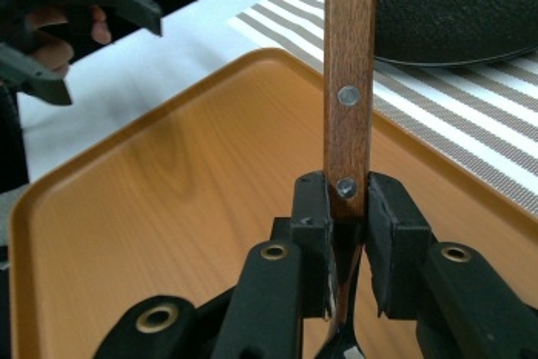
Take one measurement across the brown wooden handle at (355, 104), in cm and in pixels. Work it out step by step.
Real size: about 1.2 cm
Edge pixels: (324, 103), (372, 105)
Size in the image = sqrt((372 - 324)^2 + (105 - 103)^2) = 48 px
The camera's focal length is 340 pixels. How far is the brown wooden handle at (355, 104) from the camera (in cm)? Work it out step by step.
Depth = focal length * real size / size in the image = 340 * 1.2 / 48 = 8.5 cm
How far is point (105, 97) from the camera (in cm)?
37.3
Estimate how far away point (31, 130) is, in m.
0.368
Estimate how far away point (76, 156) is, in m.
0.293
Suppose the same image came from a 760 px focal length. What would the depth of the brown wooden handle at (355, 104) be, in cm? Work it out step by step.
Depth = focal length * real size / size in the image = 760 * 1.2 / 48 = 19.0 cm
